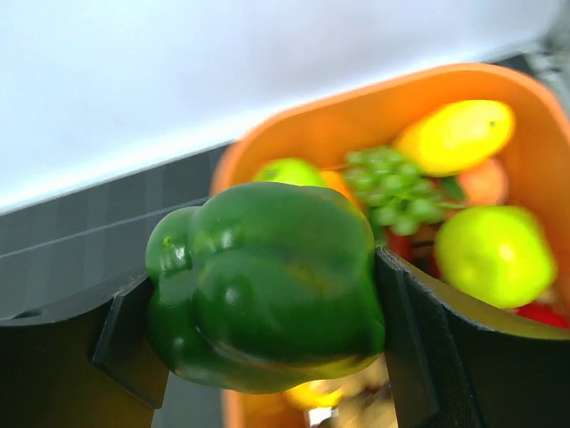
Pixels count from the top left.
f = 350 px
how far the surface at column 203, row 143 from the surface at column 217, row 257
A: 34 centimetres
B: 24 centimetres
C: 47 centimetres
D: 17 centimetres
C: 47 centimetres
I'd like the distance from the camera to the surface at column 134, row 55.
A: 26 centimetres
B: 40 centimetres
B: 40 centimetres
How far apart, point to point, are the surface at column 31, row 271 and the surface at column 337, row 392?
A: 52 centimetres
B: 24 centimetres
A: 52 centimetres
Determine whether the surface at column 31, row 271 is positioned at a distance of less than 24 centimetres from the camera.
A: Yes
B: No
B: No
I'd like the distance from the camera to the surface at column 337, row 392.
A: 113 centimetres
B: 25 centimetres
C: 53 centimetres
B: 25 centimetres
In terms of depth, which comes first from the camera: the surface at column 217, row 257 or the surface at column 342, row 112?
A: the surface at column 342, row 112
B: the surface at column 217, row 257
B: the surface at column 217, row 257
